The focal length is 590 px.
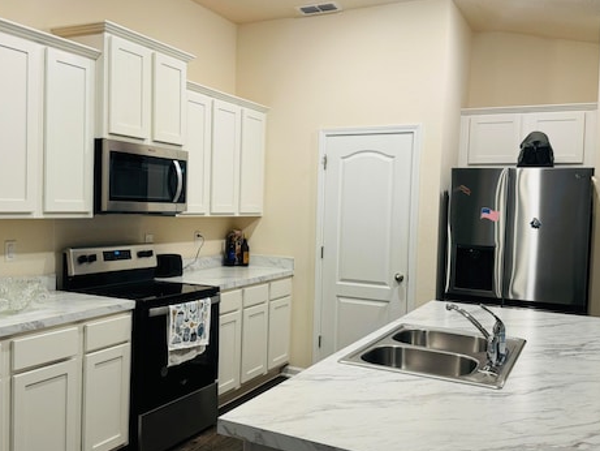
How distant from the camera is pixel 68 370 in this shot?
8.75 feet

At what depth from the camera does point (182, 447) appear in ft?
11.1

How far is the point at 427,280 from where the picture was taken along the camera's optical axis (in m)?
4.28

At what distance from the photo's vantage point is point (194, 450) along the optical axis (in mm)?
3358

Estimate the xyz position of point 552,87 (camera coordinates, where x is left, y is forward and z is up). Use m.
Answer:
(-1.95, 4.65, 1.07)

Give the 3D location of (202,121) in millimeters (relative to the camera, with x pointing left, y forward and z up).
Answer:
(691, 4123, 731)

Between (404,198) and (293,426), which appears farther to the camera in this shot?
(404,198)

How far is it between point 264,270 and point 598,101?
273 centimetres

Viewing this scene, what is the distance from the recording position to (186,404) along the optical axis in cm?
341

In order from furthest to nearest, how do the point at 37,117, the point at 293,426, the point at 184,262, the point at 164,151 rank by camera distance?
the point at 184,262
the point at 164,151
the point at 37,117
the point at 293,426

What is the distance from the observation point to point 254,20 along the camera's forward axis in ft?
15.9

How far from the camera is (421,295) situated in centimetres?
430

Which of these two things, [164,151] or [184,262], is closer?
[164,151]

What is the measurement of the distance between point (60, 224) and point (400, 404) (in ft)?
7.76

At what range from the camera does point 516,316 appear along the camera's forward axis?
9.93 feet

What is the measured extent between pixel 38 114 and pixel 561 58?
12.6 feet

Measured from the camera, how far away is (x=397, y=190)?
14.4 feet

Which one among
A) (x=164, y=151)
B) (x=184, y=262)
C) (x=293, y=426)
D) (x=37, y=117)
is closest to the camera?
(x=293, y=426)

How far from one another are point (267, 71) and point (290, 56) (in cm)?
24

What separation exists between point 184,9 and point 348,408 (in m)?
3.60

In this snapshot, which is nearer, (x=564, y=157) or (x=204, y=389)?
(x=204, y=389)

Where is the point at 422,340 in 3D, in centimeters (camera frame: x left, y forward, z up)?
(-52, 254, -49)

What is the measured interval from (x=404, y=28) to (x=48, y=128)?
2.68 metres
